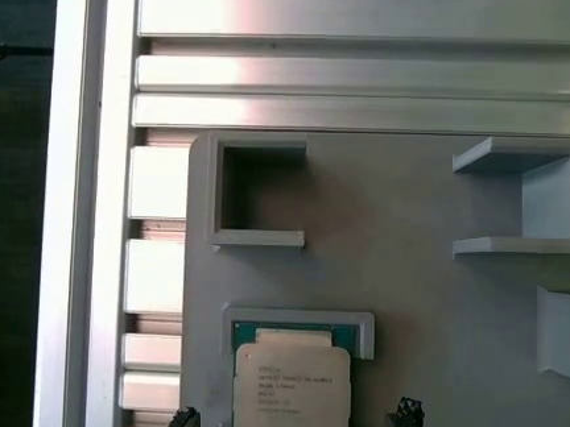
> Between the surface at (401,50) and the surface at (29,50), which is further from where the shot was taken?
the surface at (29,50)
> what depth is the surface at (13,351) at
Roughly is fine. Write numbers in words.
one hundred four centimetres
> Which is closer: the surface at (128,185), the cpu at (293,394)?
the cpu at (293,394)
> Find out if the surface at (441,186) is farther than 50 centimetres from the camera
no
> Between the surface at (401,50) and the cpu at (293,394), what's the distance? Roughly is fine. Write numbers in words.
fifteen centimetres
